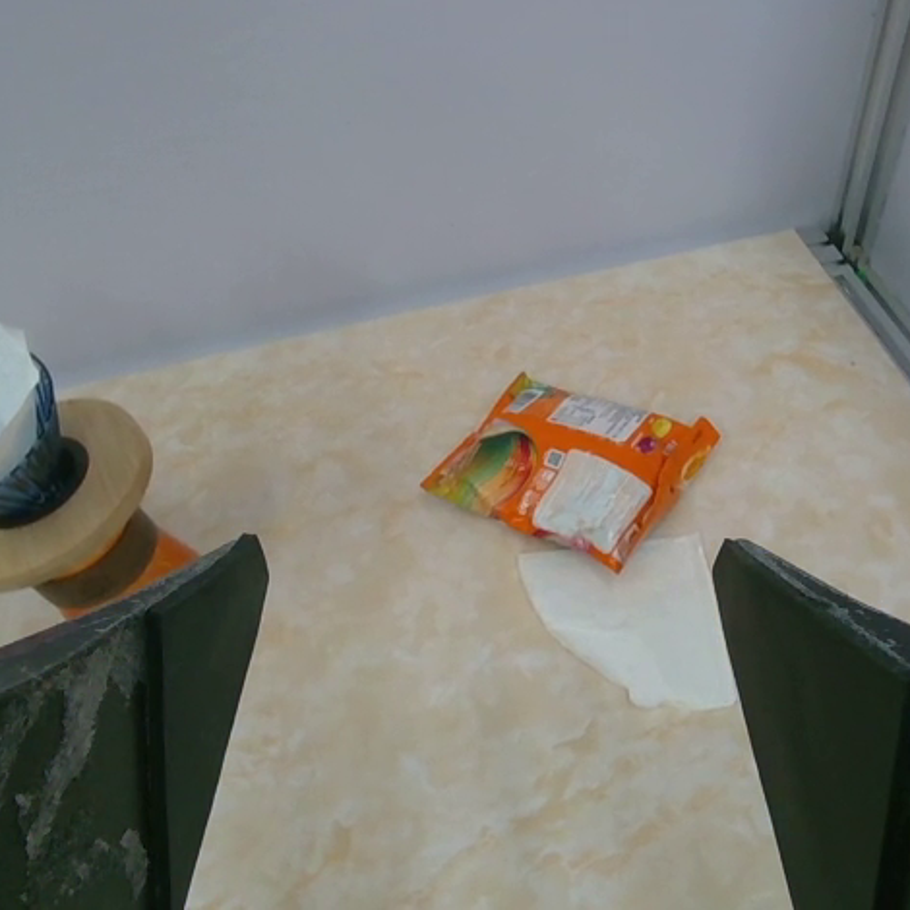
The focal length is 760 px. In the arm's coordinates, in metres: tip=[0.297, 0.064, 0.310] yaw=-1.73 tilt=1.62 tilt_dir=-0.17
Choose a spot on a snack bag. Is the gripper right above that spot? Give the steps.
Snack bag: pixel (583, 473)
Going straight down, the gripper lands at: (593, 903)
Error right in the picture ≈ 0.015 m
Error up in the picture ≈ 0.234 m
Picture right, in the arm's axes = (cos(yaw), sin(yaw)) = (cos(-1.73), sin(-1.73)) = (-0.159, -0.987)
Picture up, in the arm's axes = (-sin(yaw), cos(yaw)) = (0.987, -0.159)
Move = error right × picture right + error up × picture up = 0.015 × (-0.159, -0.987) + 0.234 × (0.987, -0.159) = (0.229, -0.052) m
Target = tip + move = (0.297, 0.064) + (0.229, -0.052) = (0.526, 0.012) m
Distance to move = √(0.229² + (-0.052)²) = 0.235 m
Lined up (within 0.02 m)? 0.235 ≥ 0.02, so no
